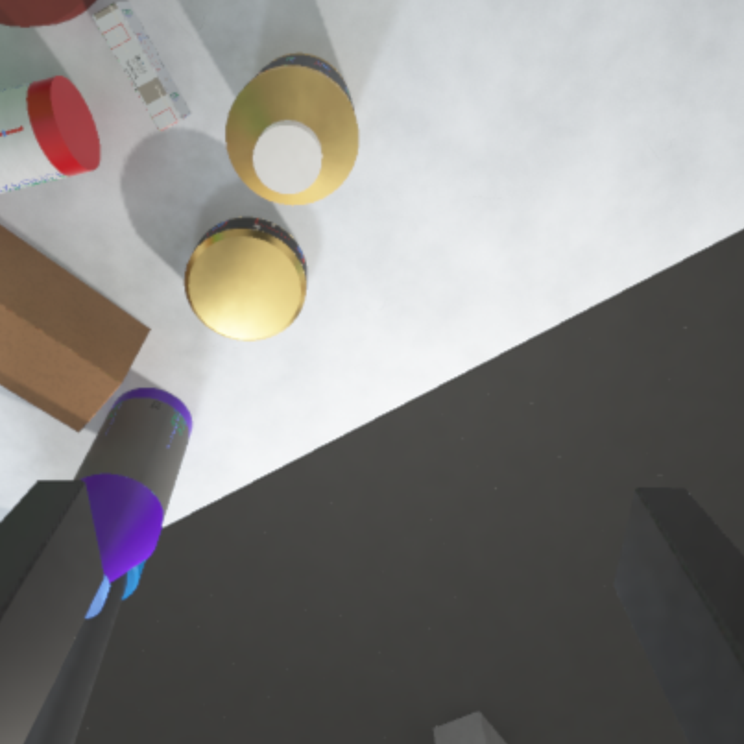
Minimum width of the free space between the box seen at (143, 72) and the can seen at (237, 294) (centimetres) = 7.2
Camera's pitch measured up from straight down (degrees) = 31
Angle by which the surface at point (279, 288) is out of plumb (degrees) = 90
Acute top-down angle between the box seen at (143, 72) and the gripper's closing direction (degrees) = 65
